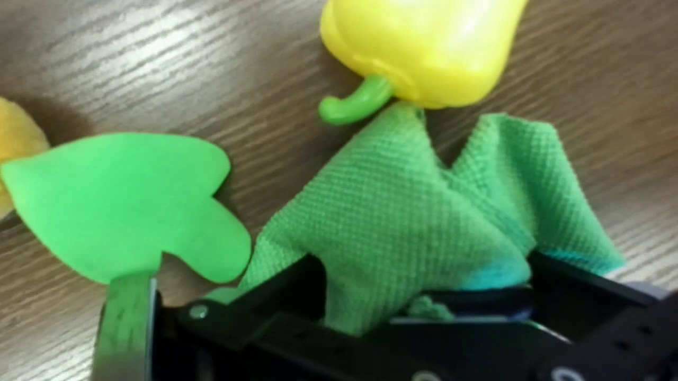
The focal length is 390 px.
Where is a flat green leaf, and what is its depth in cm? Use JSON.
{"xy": [116, 196], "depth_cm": 11.4}
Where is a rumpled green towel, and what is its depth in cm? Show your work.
Pixel: (391, 223)
Edges: (254, 249), (573, 170)
Span in pixels = sqrt((573 - 254)**2 + (249 - 170)**2) = 329 px
True span ~ 10.7 cm
Depth = focal length * true span / span in pixels = 390 * 10.7 / 329 = 12.7 cm
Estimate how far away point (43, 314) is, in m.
0.141
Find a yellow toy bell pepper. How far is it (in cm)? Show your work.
Pixel: (428, 47)
Edges: (332, 54), (508, 54)
Span in pixels = 508 - 332 = 176 px
True span ~ 5.2 cm
Depth = focal length * true span / span in pixels = 390 * 5.2 / 176 = 11.5 cm
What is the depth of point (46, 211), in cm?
10.3
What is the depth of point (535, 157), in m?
0.122
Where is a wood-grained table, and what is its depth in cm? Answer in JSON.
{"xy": [253, 37], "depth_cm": 12.6}
